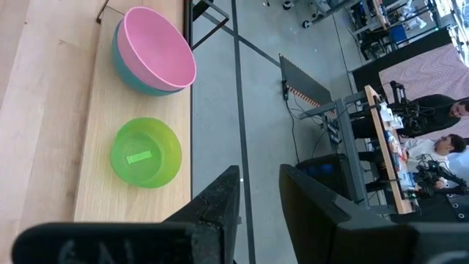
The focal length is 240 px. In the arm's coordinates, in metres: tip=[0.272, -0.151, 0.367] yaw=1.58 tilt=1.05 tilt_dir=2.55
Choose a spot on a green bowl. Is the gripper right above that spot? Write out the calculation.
Green bowl: at (145, 151)
Where the gripper would land: (64, 220)
Offset right in the picture ≈ 0.085 m
Offset up in the picture ≈ 0.120 m
Picture right, in the arm's axes = (cos(yaw), sin(yaw)) = (cos(1.58), sin(1.58)) = (-0.009, 1.000)
Picture up, in the arm's axes = (-sin(yaw), cos(yaw)) = (-1.000, -0.009)
Move = offset right × picture right + offset up × picture up = 0.085 × (-0.009, 1.000) + 0.120 × (-1.000, -0.009) = (-0.121, 0.084) m
Target = tip + move = (0.272, -0.151) + (-0.121, 0.084) = (0.151, -0.067) m
Length of the move = √((-0.121)² + 0.084²) = 0.147 m
Lined up (within 0.02 m)? 0.147 ≥ 0.02, so no
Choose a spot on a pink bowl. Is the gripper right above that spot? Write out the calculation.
Pink bowl: at (155, 50)
Where the gripper would land: (64, 220)
Offset right in the picture ≈ 0.052 m
Offset up in the picture ≈ 0.308 m
Picture right, in the arm's axes = (cos(yaw), sin(yaw)) = (cos(1.58), sin(1.58)) = (-0.009, 1.000)
Picture up, in the arm's axes = (-sin(yaw), cos(yaw)) = (-1.000, -0.009)
Move = offset right × picture right + offset up × picture up = 0.052 × (-0.009, 1.000) + 0.308 × (-1.000, -0.009) = (-0.308, 0.049) m
Target = tip + move = (0.272, -0.151) + (-0.308, 0.049) = (-0.036, -0.102) m
Length of the move = √((-0.308)² + 0.049²) = 0.312 m
Lined up (within 0.02 m)? 0.312 ≥ 0.02, so no
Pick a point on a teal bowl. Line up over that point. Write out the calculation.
Teal bowl: at (129, 78)
Where the gripper would land: (64, 220)
Offset right in the picture ≈ 0.015 m
Offset up in the picture ≈ 0.217 m
Picture right, in the arm's axes = (cos(yaw), sin(yaw)) = (cos(1.58), sin(1.58)) = (-0.009, 1.000)
Picture up, in the arm's axes = (-sin(yaw), cos(yaw)) = (-1.000, -0.009)
Move = offset right × picture right + offset up × picture up = 0.015 × (-0.009, 1.000) + 0.217 × (-1.000, -0.009) = (-0.217, 0.013) m
Target = tip + move = (0.272, -0.151) + (-0.217, 0.013) = (0.055, -0.138) m
Length of the move = √((-0.217)² + 0.013²) = 0.217 m
Lined up before the move (within 0.02 m)? 0.217 ≥ 0.02, so no
